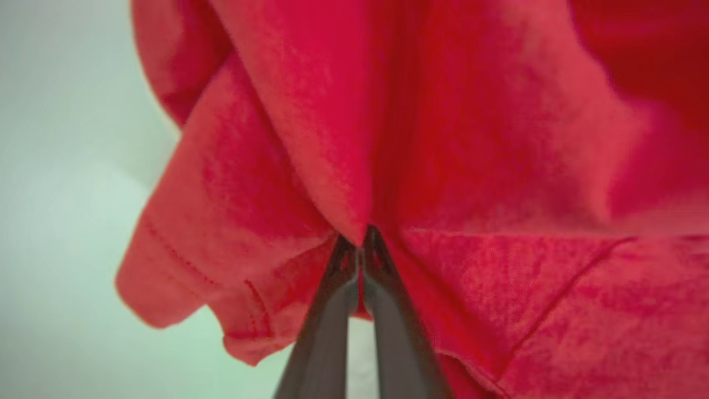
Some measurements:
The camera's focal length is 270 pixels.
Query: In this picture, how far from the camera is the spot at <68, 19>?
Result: 8 centimetres
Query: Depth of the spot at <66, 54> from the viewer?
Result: 9 centimetres
